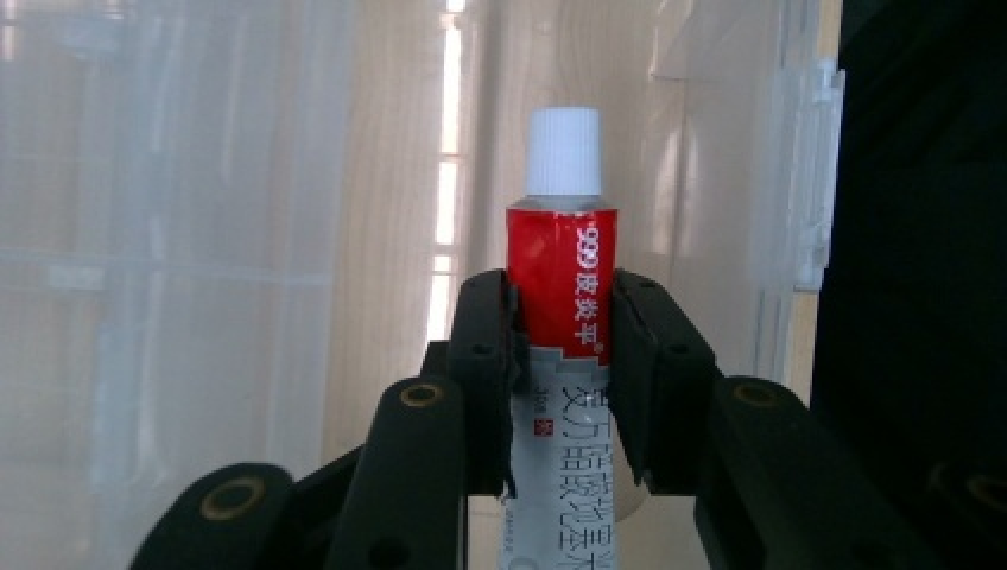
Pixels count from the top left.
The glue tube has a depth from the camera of 0.094 metres.
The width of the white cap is 0.014 metres.
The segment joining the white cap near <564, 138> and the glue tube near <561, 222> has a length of 0.016 metres.
